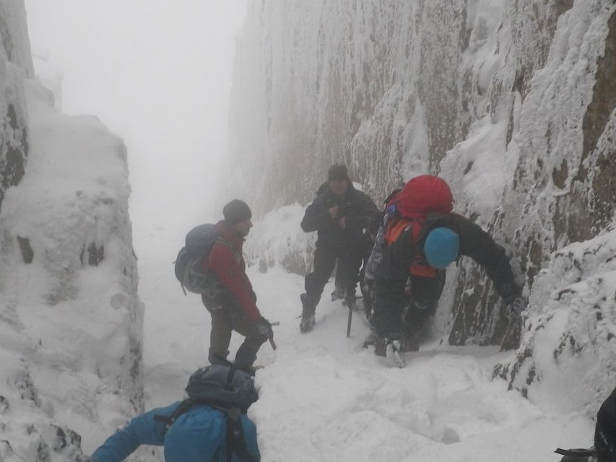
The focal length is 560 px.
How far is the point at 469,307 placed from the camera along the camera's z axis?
5045mm

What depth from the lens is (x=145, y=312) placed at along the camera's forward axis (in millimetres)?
9007

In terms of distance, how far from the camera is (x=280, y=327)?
7550mm

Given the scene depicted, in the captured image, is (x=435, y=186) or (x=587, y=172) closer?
(x=587, y=172)

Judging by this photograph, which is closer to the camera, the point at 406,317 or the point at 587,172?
the point at 587,172

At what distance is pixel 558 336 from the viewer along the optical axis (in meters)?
3.06

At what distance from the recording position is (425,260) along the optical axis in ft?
15.4

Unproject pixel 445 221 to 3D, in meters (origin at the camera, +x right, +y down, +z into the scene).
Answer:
(1.12, -0.08, 4.48)

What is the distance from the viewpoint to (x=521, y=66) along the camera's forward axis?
4.80m

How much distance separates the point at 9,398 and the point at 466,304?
3666 millimetres

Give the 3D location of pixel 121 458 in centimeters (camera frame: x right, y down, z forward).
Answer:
(-116, 142, 361)

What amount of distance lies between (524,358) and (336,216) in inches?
137

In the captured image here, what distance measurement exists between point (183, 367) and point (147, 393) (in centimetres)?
60

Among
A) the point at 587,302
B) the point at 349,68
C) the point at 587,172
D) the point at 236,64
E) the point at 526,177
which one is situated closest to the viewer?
the point at 587,302

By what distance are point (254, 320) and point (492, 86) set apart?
333 centimetres

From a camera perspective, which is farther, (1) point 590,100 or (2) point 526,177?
(2) point 526,177

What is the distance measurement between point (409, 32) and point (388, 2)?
1.19 meters

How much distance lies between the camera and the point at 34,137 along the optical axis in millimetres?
6275

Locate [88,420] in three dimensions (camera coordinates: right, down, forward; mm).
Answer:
(-1819, 1579, 4805)

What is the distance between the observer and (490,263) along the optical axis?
442 centimetres

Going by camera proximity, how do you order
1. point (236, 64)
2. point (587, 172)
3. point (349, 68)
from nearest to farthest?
point (587, 172), point (349, 68), point (236, 64)

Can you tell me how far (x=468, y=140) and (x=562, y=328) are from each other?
3067 millimetres

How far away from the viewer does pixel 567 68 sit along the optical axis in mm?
4014
